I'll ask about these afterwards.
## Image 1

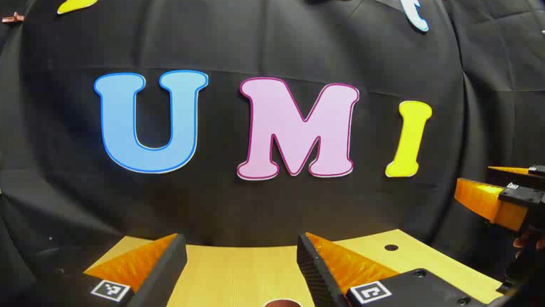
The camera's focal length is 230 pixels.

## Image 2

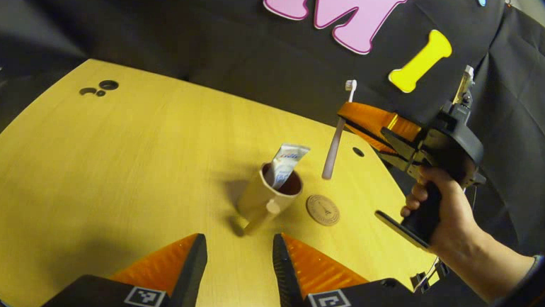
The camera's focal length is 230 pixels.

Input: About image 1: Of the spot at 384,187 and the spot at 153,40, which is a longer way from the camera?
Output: the spot at 384,187
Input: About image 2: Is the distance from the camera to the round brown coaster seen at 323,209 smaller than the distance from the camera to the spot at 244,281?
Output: no
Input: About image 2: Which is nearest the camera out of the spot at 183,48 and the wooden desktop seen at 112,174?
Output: the wooden desktop seen at 112,174
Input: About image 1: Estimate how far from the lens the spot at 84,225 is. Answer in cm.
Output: 53.7 centimeters
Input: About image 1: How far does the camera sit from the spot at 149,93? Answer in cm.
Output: 51.5 centimeters
